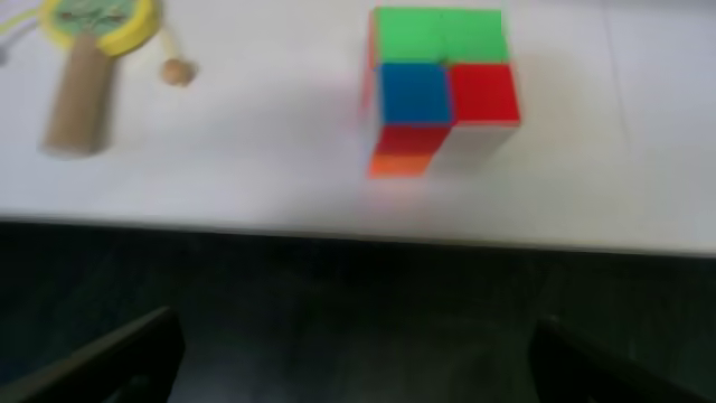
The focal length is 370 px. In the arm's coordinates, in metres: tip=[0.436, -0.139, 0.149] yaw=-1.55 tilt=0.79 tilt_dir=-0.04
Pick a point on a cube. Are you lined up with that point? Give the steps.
Cube: pixel (442, 90)
Spot straight below the gripper: (344, 315)
Offset right in the picture ~ 0.027 m
Offset up in the picture ~ 0.073 m
Picture right, in the arm's axes = (cos(yaw), sin(yaw)) = (cos(-1.55), sin(-1.55)) = (0.021, -1.000)
Picture up, in the arm's axes = (-sin(yaw), cos(yaw)) = (1.000, 0.021)
Move = offset right * picture right + offset up * picture up = 0.027 * (0.021, -1.000) + 0.073 * (1.000, 0.021) = (0.074, -0.025) m
New position = tip + move = (0.436, -0.139) + (0.074, -0.025) = (0.510, -0.164) m
Distance to move = sqrt(0.074**2 + (-0.025)**2) = 0.078 m
Lined up (within 0.02 m)? 0.078 >= 0.02, so no
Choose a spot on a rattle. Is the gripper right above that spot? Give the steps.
Rattle: pixel (91, 61)
Spot straight below the gripper: (344, 315)
Offset right in the picture ~ -0.121 m
Offset up in the picture ~ 0.109 m
Picture right, in the arm's axes = (cos(yaw), sin(yaw)) = (cos(-1.55), sin(-1.55)) = (0.021, -1.000)
Picture up, in the arm's axes = (-sin(yaw), cos(yaw)) = (1.000, 0.021)
Move = offset right * picture right + offset up * picture up = -0.121 * (0.021, -1.000) + 0.109 * (1.000, 0.021) = (0.106, 0.123) m
New position = tip + move = (0.436, -0.139) + (0.106, 0.123) = (0.542, -0.016) m
Distance to move = sqrt(0.106**2 + 0.123**2) = 0.162 m
Lined up (within 0.02 m)? 0.162 >= 0.02, so no
